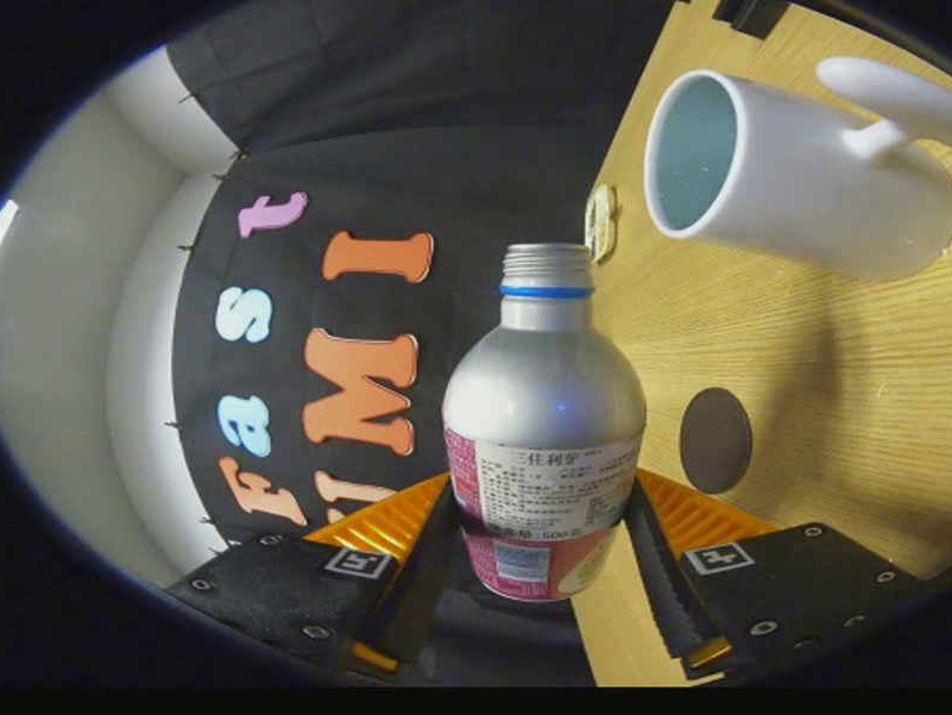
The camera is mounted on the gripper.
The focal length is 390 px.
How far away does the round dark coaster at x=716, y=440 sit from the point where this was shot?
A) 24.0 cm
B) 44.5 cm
A
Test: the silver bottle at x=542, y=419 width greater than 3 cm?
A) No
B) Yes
B
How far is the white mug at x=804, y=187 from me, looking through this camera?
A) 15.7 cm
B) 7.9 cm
B
